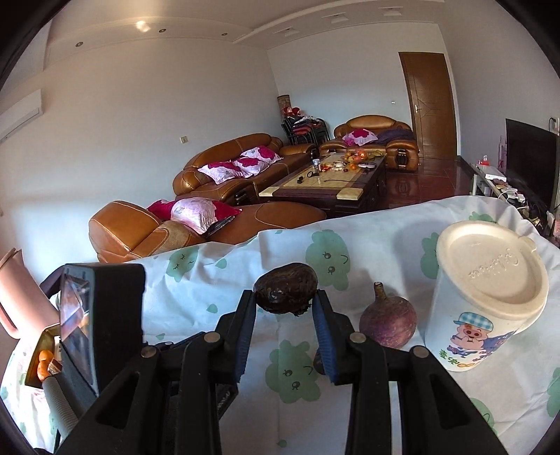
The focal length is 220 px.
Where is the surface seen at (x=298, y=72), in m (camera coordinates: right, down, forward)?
(0.319, -3.340, 3.304)

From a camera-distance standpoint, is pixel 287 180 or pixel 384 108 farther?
pixel 384 108

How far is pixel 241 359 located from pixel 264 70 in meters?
4.76

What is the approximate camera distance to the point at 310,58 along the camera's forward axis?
301.8 centimetres

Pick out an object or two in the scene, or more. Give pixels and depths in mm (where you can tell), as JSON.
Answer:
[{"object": "upturned white cup", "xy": [486, 298]}, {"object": "dark wrinkled fruit", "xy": [286, 287], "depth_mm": 121}, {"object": "sofa", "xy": [139, 230], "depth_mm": 1000}, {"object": "purple fruit", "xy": [387, 322], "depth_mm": 138}]

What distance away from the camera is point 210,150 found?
2536 mm

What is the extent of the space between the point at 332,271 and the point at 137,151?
103.40 inches

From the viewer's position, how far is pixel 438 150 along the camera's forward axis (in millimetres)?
2896

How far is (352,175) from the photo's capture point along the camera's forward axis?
1.54m

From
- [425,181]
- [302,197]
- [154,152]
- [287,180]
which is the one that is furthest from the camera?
[425,181]

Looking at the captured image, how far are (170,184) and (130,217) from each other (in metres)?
1.53

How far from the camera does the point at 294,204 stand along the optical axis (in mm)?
1427

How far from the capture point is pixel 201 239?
1.17 meters

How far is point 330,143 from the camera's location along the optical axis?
3117 mm

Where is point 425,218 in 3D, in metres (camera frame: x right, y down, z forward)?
(0.165, -0.026, 0.208)

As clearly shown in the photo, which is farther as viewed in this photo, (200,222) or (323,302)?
(200,222)

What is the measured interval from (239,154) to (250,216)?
1.73 meters

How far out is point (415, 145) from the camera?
2384 mm
